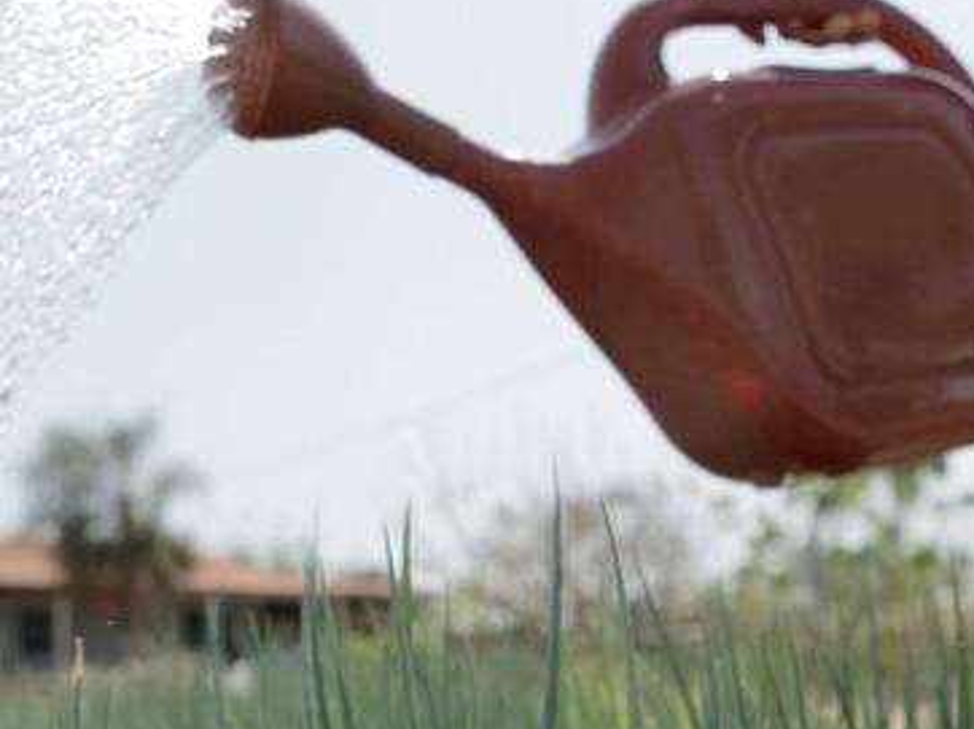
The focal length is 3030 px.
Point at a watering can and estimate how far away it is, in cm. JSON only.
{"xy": [738, 229], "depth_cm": 194.8}
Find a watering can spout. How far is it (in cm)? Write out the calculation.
Position in the image: (318, 84)
Edge pixels: (224, 30), (472, 170)
Size in pixels = sqrt((472 - 224)^2 + (170 - 30)^2) = 285 px
True size: about 17.4 cm
Depth = focal length * true size / size in pixels = 3030 * 17.4 / 285 = 185.0 cm
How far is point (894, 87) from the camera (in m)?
2.02
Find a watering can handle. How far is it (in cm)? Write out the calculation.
Position in the image: (741, 6)
Edge pixels: (601, 49), (924, 28)
Size in pixels = sqrt((924 - 601)^2 + (49 - 28)^2) = 324 px
True size: about 21.7 cm
Depth = focal length * true size / size in pixels = 3030 * 21.7 / 324 = 202.9 cm
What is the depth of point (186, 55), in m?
1.81
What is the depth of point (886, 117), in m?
2.02
